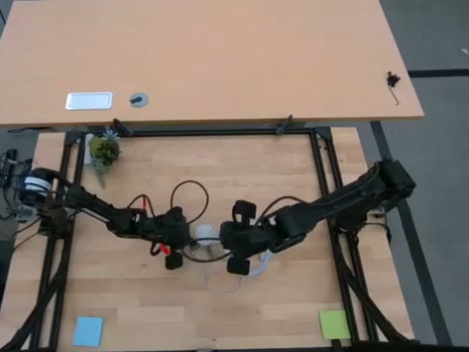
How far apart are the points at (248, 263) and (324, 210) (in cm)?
24.4
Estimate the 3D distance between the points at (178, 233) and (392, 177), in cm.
53.8
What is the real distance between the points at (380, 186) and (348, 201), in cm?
6.7
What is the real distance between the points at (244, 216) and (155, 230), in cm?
23.6
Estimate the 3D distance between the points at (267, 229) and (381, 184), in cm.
24.5
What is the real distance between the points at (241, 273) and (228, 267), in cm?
3.5
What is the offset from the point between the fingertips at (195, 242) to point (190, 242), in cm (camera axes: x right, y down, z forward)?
-1.5, -0.5, -2.5
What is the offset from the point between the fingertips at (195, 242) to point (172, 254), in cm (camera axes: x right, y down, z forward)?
-6.9, 1.6, -9.3
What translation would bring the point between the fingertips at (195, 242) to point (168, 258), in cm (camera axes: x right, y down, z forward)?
-8.1, 3.0, -8.3
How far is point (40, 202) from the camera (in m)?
0.684
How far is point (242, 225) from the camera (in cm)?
76.9
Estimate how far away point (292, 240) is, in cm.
66.3
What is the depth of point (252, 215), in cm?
82.9
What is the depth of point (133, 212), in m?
0.865
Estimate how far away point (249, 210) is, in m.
0.826
